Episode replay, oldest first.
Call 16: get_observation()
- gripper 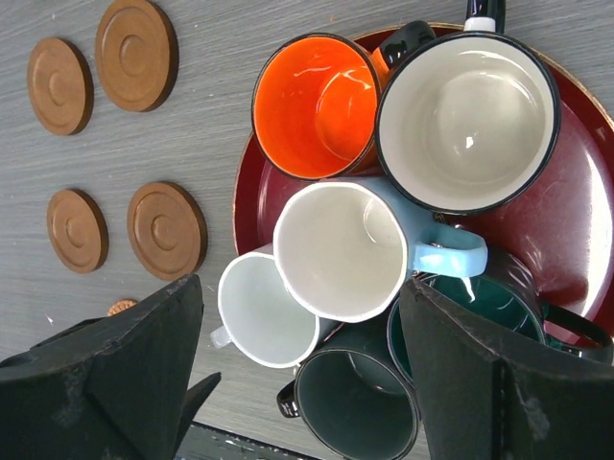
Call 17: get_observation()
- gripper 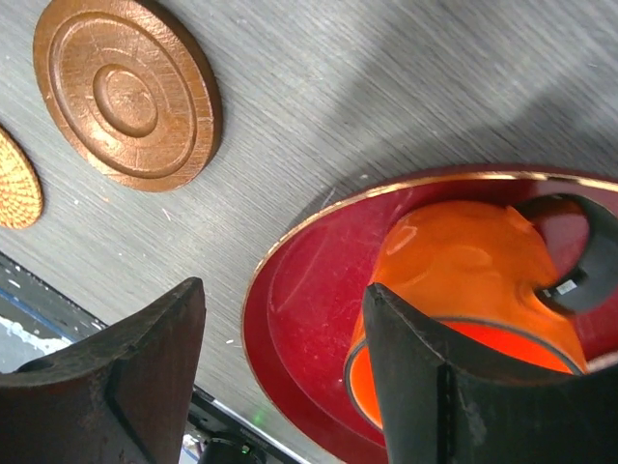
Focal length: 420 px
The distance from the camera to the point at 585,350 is 9 inches.
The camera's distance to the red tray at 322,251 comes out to 10 inches.
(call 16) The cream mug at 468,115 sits 11 inches from the camera.
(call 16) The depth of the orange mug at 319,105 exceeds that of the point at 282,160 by 2 inches.
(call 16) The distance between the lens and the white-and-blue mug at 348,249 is 11 inches.
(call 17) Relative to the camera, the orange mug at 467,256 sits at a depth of 6 inches.
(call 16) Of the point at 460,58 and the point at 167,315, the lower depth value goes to the point at 167,315.
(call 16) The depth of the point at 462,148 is 11 inches.
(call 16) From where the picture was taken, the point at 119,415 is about 3 inches away.
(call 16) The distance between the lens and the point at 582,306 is 11 inches.
